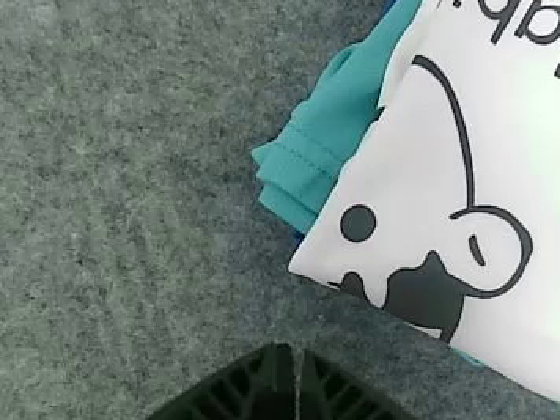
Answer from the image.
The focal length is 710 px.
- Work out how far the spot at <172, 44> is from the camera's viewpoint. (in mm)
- 259 millimeters
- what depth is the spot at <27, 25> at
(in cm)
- 25.4 centimeters
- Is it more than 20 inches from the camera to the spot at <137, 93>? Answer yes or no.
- no
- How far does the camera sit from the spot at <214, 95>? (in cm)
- 25.8 centimeters
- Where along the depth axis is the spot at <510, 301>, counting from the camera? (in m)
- 0.186 meters
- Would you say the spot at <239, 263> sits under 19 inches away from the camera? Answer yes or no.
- yes
